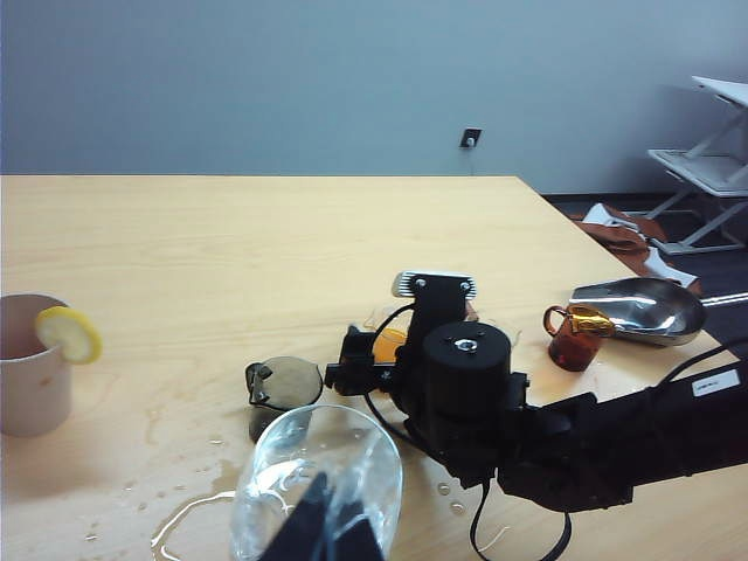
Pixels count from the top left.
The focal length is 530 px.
Along the tool's pointing axis, how far past the tip is the lemon slice at (63, 326)?
A: 16.1 centimeters
B: 24.1 centimeters
C: 36.1 centimeters
B

For alignment with the lemon slice at (63, 326), would you move the gripper left or right?
A: left
B: right
A

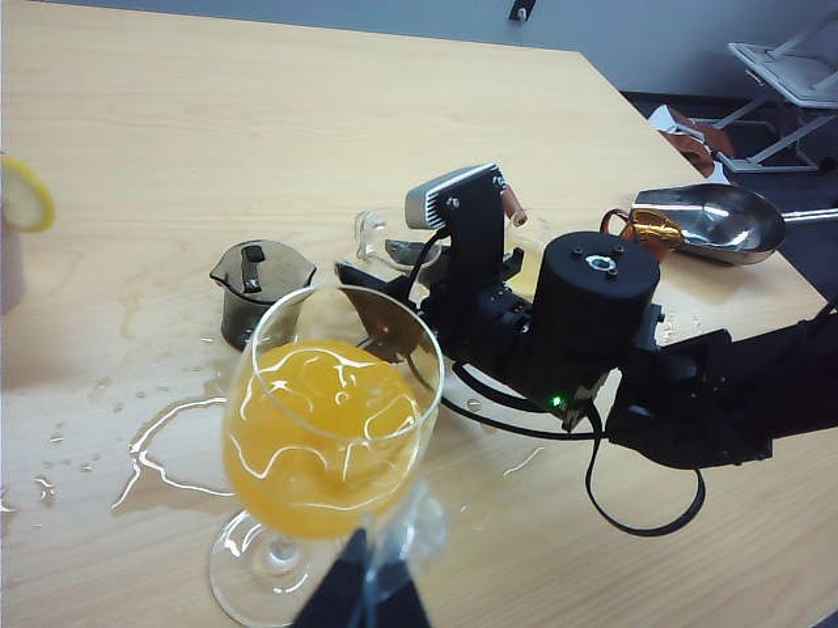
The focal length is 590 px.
Along the tool's pointing axis, how far past the tip is the lemon slice at (28, 206)?
A: 12.4 centimeters
B: 24.6 centimeters
B

For alignment with the lemon slice at (28, 206), would you move the gripper left or right?
A: right
B: left
B

